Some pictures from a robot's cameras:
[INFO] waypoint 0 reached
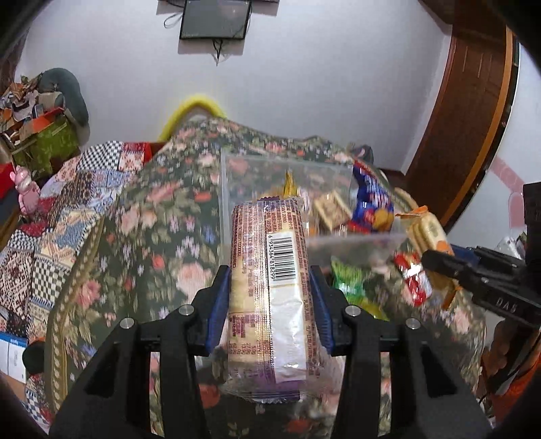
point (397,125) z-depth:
1611mm
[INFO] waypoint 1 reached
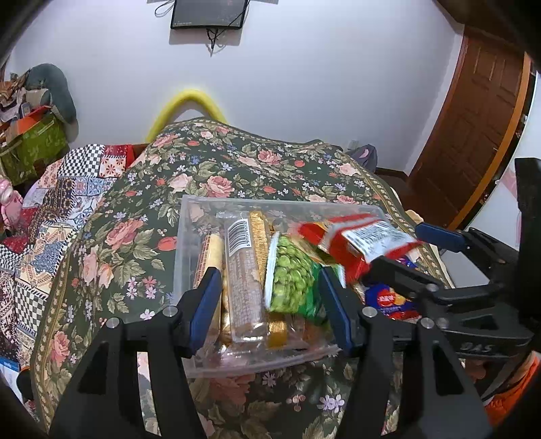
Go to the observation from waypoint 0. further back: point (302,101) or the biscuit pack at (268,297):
point (302,101)
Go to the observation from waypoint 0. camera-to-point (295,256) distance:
109mm
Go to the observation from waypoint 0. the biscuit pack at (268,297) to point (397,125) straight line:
2171mm
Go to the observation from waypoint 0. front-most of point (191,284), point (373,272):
point (191,284)
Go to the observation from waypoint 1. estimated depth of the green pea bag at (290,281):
115mm
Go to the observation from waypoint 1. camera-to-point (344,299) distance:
86mm
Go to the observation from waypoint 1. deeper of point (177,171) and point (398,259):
point (177,171)
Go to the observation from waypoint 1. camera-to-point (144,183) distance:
332mm
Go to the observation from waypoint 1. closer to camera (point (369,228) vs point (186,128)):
point (369,228)
